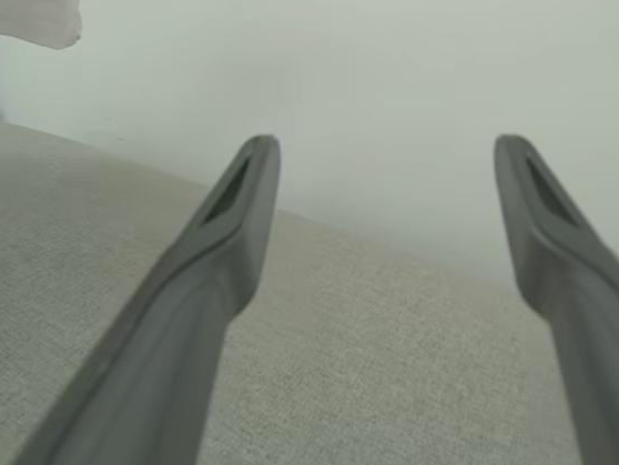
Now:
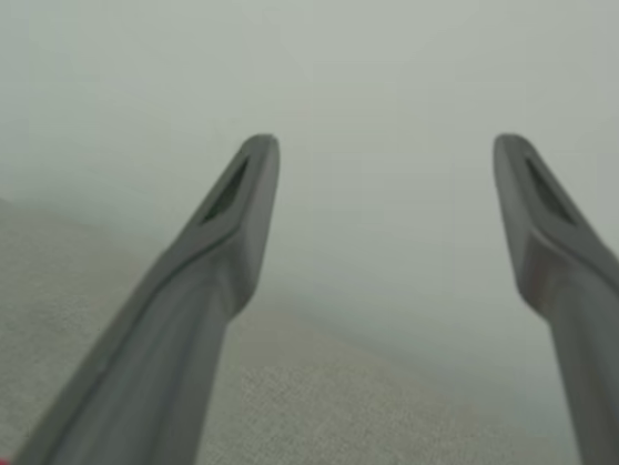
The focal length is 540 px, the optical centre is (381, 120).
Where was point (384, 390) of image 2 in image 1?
[517, 305]
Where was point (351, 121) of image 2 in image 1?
[443, 50]
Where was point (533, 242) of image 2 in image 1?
on the gripper
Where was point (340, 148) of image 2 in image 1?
[431, 80]
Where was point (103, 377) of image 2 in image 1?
on the gripper
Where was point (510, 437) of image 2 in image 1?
out of view
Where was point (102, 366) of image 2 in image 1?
on the gripper
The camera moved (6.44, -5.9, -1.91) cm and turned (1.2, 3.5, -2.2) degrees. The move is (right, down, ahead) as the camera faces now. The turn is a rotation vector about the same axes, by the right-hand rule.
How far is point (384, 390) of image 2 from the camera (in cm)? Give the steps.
Match in image 1: (517, 305)
Lens distortion: small
Without the rotation = (517, 305) rotated by (-1.2, -3.5, 2.2) degrees = (476, 320)
Disparity in x = 476 − 384 = 92 px
Pixels from centre = 476 − 381 = 95 px
Depth = (focal length × move right − pixels from centre × move ahead) / disparity = (540 × 6.44 − 95 × (-1.91)) / 92 = (3477.6 − (-181.45)) / 92 = 3659.05 / 92 = 39.8 cm
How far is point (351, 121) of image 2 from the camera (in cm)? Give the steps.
Match in image 1: (443, 50)
Lens distortion: small
Without the rotation = (443, 50) rotated by (-1.2, -3.5, 2.2) degrees = (412, 64)
Disparity in x = 412 − 351 = 61 px
Pixels from centre = 412 − 381 = 31 px
Depth = (focal length × move right − pixels from centre × move ahead) / disparity = (540 × 6.44 − 31 × (-1.91)) / 61 = (3477.6 − (-59.21)) / 61 = 3536.81 / 61 = 58.0 cm
